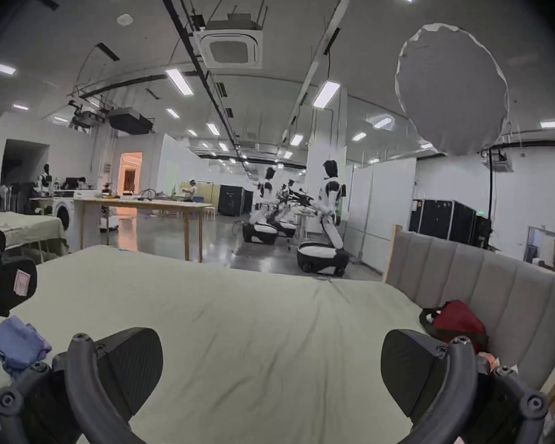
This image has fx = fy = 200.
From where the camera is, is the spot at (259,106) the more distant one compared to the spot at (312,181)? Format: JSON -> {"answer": true}
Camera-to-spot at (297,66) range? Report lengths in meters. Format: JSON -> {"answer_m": 4.53}
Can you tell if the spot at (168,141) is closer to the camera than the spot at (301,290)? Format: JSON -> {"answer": false}
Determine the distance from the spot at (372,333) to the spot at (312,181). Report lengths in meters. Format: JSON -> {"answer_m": 5.65}
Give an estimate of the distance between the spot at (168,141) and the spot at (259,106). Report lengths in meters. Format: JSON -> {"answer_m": 3.84}
